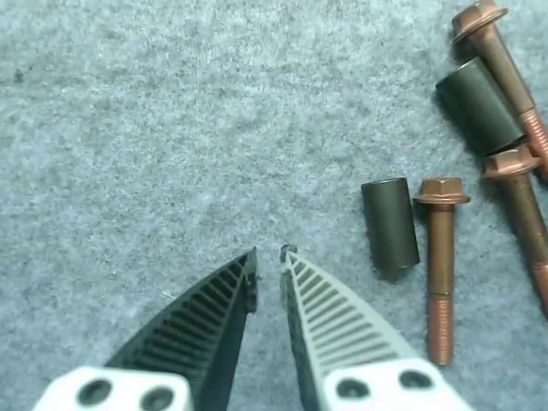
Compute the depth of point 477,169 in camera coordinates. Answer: 15.8 cm.
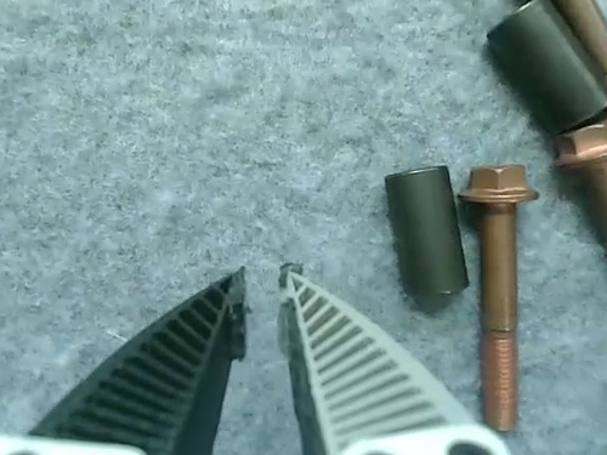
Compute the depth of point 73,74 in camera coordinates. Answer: 16.3 cm.
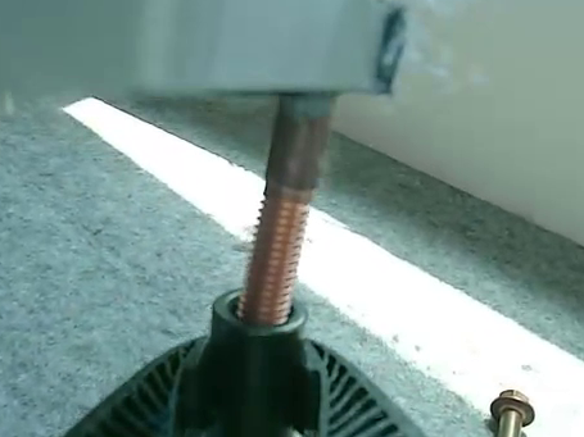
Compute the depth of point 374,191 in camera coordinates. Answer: 48.5 cm.
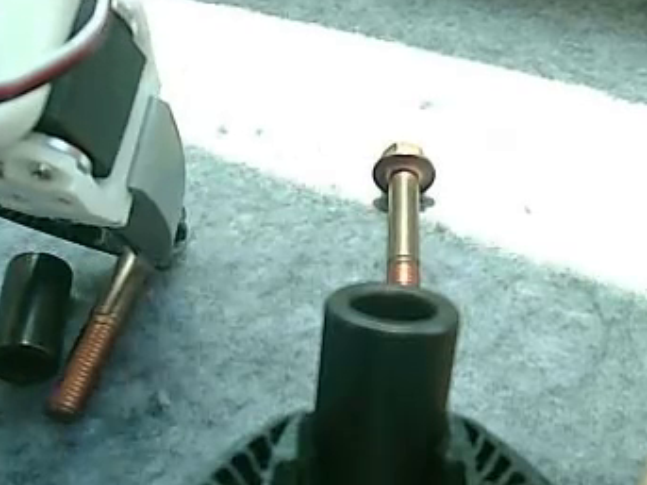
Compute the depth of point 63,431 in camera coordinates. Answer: 22.6 cm.
